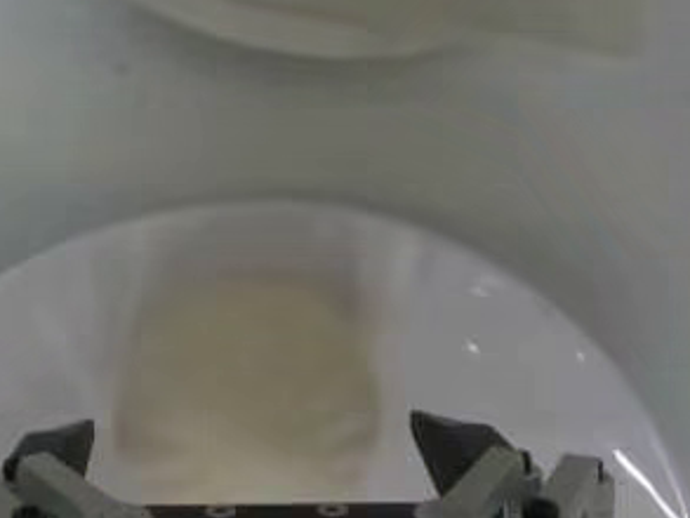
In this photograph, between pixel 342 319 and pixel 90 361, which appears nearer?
pixel 90 361

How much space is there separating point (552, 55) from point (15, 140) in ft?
0.652

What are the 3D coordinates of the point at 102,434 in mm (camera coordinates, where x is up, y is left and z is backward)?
(-54, 75, -232)

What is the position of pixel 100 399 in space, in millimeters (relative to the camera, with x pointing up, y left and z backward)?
(-43, 75, -231)

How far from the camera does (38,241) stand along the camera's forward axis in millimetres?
236

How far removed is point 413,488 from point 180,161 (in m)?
0.136

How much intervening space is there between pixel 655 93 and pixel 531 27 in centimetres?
5.8

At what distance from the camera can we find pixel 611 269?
1.014 ft

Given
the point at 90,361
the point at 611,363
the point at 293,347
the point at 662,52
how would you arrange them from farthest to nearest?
the point at 662,52, the point at 611,363, the point at 293,347, the point at 90,361

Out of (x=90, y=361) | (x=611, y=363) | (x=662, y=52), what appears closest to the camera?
(x=90, y=361)

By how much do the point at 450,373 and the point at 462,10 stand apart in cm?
13.2

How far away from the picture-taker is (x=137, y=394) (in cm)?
23.5

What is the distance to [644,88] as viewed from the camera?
0.319 m

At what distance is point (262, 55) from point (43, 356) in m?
0.125

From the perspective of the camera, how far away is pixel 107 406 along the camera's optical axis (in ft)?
0.762

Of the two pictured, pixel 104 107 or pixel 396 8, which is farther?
pixel 396 8

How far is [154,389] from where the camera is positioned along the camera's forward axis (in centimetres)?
23.7

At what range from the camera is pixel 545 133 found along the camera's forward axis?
30.3cm

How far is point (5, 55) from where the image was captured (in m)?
0.236

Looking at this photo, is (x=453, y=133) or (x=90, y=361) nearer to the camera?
(x=90, y=361)

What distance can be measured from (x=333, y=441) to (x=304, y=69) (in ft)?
0.418

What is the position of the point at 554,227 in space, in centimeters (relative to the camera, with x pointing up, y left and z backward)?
(1.2, -7.6, -30.2)

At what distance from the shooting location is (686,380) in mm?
317
